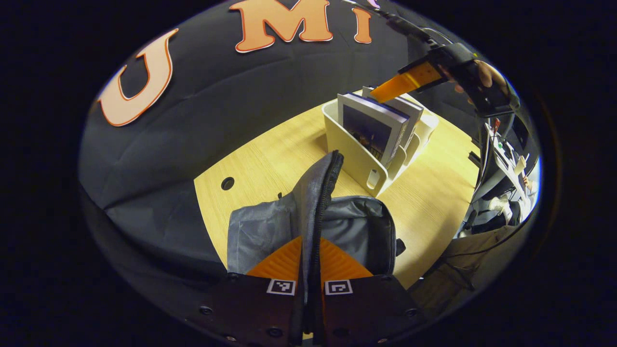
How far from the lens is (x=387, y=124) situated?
251 mm

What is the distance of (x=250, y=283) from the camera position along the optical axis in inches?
2.32

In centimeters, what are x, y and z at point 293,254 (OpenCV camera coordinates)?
(-1.1, 6.7, 10.3)

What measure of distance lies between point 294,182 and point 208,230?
34.1 centimetres

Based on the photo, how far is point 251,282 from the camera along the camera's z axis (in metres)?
0.060

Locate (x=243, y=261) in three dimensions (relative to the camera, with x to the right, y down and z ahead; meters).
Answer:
(-0.160, 0.238, 0.304)

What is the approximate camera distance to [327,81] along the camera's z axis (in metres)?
0.565

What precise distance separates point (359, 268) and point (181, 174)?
2.178 feet

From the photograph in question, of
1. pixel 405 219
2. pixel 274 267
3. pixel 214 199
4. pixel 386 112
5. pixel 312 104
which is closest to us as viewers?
pixel 274 267

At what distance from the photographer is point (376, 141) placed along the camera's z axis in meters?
0.309

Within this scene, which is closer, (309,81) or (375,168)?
(375,168)

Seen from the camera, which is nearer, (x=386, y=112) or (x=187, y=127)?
(x=386, y=112)

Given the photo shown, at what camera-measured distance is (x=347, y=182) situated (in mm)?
443

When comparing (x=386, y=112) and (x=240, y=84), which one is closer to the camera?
(x=386, y=112)

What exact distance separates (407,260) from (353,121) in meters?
0.430

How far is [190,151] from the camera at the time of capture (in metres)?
0.433

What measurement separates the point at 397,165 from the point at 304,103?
0.483 meters

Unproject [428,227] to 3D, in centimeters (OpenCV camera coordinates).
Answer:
(34.9, 16.6, 32.2)

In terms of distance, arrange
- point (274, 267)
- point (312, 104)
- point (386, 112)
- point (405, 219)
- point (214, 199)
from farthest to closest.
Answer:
point (312, 104) > point (214, 199) > point (405, 219) > point (386, 112) > point (274, 267)

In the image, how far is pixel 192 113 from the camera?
342mm

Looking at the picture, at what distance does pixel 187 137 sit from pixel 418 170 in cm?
79.9

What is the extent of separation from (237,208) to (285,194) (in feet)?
0.527

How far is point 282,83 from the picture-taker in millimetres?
462
